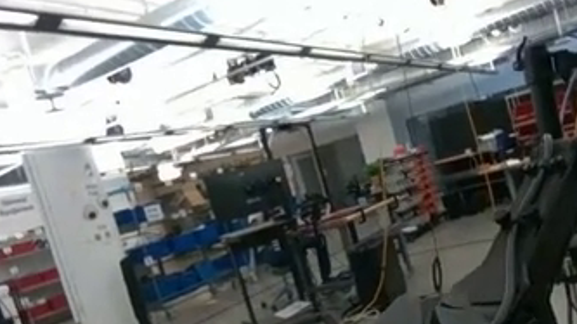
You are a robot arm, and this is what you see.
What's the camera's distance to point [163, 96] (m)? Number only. 6.476
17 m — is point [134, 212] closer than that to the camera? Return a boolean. True
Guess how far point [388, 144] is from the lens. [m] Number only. 6.078
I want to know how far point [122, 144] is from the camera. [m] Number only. 6.613
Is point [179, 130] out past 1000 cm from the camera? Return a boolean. False
